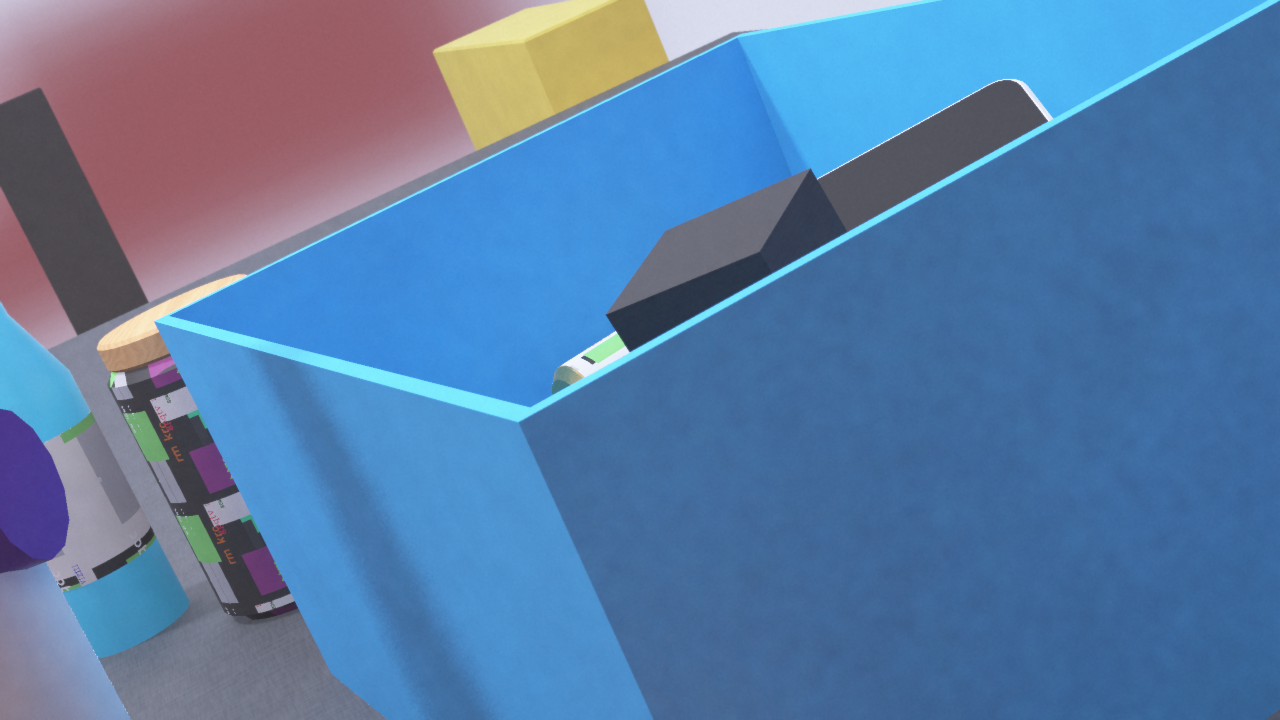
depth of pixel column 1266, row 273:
0.467 meters
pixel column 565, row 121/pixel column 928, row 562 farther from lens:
pixel column 565, row 121
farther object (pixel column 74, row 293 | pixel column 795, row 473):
pixel column 74, row 293
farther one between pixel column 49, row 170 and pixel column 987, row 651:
pixel column 49, row 170
